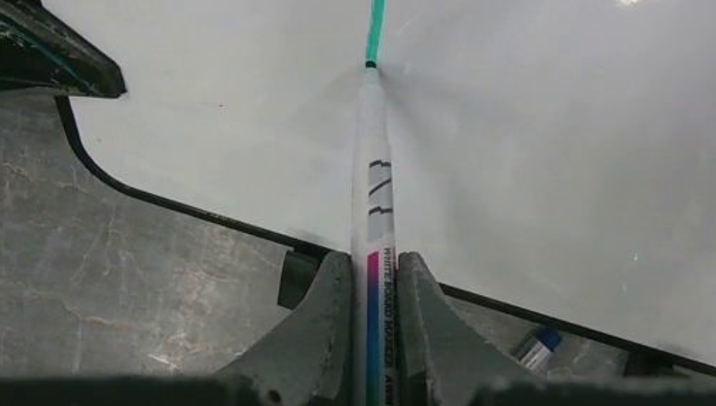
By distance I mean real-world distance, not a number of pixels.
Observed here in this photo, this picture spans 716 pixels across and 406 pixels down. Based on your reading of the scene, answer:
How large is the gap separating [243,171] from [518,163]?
4.07 inches

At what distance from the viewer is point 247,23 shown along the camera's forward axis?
18.4 centimetres

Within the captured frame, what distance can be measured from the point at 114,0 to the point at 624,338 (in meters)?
0.223

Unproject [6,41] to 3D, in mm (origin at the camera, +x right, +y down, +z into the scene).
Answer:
(-118, -54, 209)

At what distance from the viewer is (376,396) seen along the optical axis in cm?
10.1

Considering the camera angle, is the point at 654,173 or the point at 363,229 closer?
the point at 363,229

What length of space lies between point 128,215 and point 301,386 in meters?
0.238

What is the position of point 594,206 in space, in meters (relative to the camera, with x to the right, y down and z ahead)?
(0.077, 0.001, 0.196)

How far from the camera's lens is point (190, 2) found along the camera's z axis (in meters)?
0.184

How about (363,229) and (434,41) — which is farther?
(434,41)

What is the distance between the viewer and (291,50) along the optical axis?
0.187 metres

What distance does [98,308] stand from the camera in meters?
0.287

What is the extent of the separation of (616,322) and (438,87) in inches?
4.93

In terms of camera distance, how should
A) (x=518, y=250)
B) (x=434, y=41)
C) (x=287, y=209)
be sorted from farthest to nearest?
(x=287, y=209), (x=518, y=250), (x=434, y=41)

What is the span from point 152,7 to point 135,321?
154 millimetres

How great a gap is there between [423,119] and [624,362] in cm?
15.4

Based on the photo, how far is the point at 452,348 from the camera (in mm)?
87

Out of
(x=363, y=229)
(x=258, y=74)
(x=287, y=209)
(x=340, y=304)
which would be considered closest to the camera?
(x=340, y=304)

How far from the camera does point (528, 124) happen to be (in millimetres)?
180

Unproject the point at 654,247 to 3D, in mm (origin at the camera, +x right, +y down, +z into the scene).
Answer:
(100, 15, 202)

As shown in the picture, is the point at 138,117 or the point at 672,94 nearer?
the point at 672,94

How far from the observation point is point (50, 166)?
0.958 ft

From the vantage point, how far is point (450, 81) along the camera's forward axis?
17.8cm
